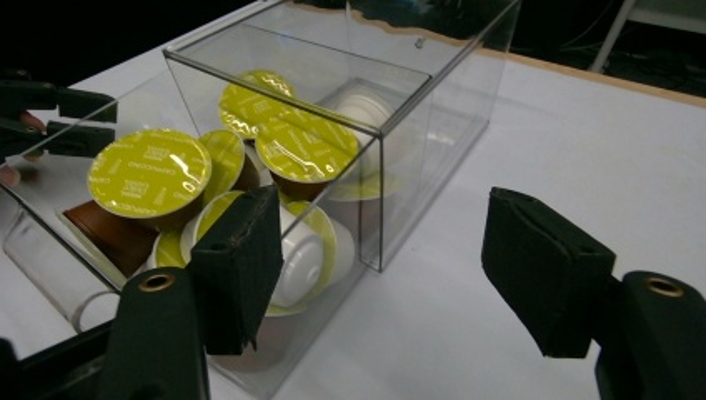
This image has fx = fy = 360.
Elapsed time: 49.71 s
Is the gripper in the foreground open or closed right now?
The gripper is open, with a wide gap between its jaws.
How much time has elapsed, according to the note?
49.71 s
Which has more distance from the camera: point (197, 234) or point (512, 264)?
Point (197, 234).
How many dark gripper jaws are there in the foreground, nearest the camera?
There are two dark gripper jaws in the foreground.
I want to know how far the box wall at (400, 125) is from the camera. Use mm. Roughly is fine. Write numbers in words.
One hundred sixty-three millimetres.
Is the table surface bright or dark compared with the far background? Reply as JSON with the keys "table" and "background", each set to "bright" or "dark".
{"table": "bright", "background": "dark"}
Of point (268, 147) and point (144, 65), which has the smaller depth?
Point (268, 147).
